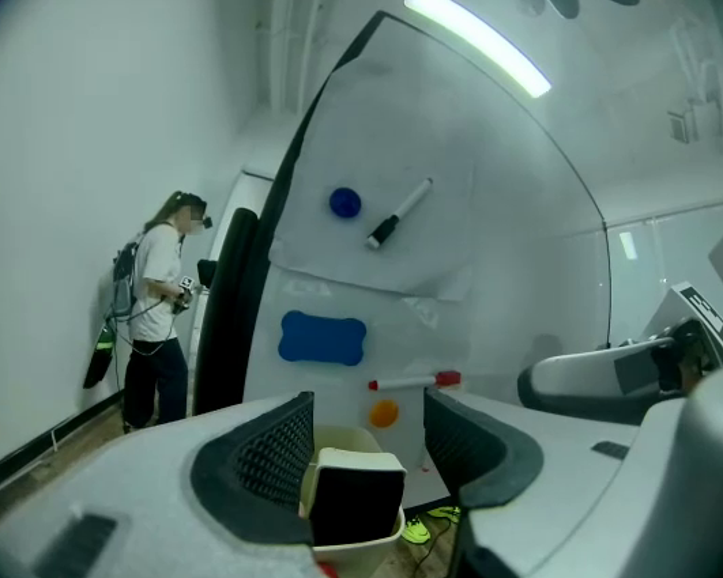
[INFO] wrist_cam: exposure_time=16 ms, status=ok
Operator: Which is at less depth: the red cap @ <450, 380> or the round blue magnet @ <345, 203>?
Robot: round blue magnet
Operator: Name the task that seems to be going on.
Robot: Probably handling or tidying whiteboard supplies
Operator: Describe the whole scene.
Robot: A gripper with dark textured jaws faces a whiteboard that has markers, round magnets and a blue bone-shaped pad on it. A cream container is below the board, and a person in a white shirt with a backpack stands to the left. The room has pale walls and a bright ceiling light.
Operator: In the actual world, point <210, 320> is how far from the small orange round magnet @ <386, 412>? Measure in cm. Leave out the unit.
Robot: 17.7
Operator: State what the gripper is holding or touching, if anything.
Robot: A cream block with a black face is between the jaws, but it isn't clear whether they are gripping it.
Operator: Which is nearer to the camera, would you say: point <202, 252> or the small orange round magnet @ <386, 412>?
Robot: small orange round magnet @ <386, 412>
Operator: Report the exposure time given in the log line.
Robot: 16 ms
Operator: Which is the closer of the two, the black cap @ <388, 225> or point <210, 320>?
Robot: point <210, 320>
